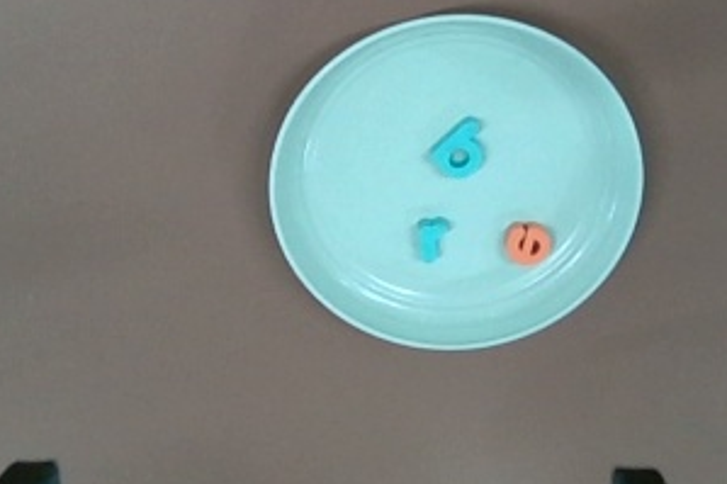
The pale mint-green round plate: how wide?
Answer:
approximately 0.198 metres
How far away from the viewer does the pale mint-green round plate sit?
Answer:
approximately 0.516 metres
